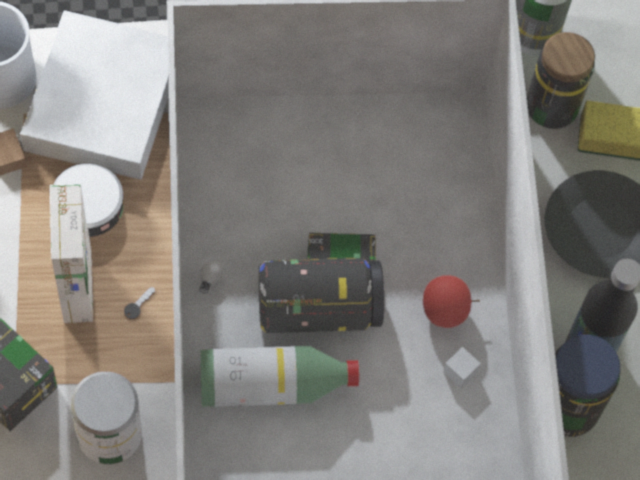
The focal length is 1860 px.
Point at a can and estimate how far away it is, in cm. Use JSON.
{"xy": [106, 417], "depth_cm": 203.0}
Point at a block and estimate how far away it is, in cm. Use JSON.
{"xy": [461, 367], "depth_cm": 215.9}
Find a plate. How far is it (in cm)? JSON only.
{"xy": [595, 221], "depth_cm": 227.8}
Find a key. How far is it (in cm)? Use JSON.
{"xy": [136, 306], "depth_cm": 220.1}
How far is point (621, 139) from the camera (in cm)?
228.9
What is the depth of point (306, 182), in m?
2.28
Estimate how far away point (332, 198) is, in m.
2.27
